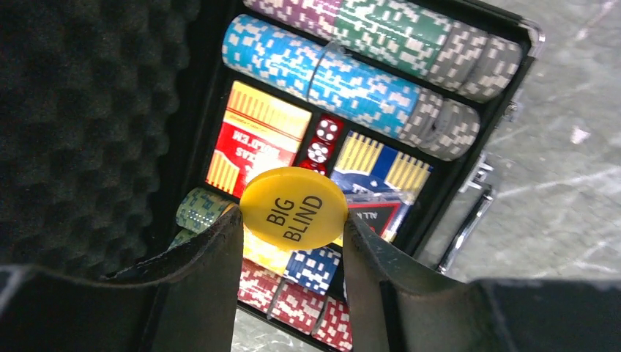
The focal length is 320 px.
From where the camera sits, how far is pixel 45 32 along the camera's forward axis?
0.447 feet

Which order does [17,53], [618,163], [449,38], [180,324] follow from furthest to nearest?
[618,163], [449,38], [17,53], [180,324]

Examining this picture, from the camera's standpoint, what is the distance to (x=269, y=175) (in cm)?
13.4

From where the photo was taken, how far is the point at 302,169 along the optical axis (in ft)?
0.44

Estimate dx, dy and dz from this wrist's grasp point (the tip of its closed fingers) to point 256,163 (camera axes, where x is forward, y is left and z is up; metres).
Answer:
(0.110, 0.037, 0.029)

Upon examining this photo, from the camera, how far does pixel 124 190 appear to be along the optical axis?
0.23 metres

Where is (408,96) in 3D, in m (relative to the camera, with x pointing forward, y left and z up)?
(0.204, -0.064, 0.053)

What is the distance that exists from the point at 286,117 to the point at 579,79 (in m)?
0.21

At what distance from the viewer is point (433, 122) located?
0.666 ft

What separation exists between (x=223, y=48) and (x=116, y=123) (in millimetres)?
86

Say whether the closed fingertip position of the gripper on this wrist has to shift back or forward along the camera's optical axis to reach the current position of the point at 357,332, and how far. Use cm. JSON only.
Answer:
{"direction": "back", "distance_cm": 5.1}

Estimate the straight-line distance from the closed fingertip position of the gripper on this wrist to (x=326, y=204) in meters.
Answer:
0.02

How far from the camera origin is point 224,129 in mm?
257

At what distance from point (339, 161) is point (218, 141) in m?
0.10

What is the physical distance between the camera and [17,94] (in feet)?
0.45

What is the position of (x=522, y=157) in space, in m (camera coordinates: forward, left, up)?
(0.239, -0.162, 0.016)

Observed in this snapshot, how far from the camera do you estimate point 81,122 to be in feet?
0.58

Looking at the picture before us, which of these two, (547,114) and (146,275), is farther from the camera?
(547,114)

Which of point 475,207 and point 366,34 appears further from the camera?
point 475,207

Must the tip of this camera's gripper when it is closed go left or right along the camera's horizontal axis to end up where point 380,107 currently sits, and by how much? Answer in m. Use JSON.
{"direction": "right", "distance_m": 0.052}

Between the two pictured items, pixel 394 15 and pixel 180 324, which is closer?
pixel 180 324

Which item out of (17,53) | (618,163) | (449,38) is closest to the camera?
(17,53)

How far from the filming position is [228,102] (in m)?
0.25

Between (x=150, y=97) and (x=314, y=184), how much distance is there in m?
0.15

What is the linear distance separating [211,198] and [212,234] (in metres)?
0.17

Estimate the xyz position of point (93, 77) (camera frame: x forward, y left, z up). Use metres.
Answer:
(0.171, 0.118, 0.055)

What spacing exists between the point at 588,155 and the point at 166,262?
0.936 ft
